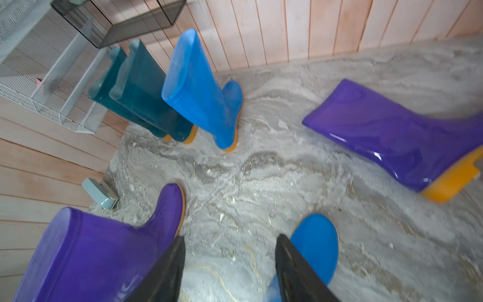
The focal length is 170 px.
Nudging the paler purple boot at (91, 248) sideways with fingers on its left side in the camera's view: away from the gripper or toward the gripper?
Answer: toward the gripper
If the arm swaps the places of the paler purple boot at (91, 248) and the darker purple boot at (392, 138), which way does the paler purple boot at (91, 248) travel in the image, right or left?
Answer: right
Which of the gripper's sides, right or left, faces away from the darker purple boot at (392, 138) from the wrist camera's view?
Answer: left
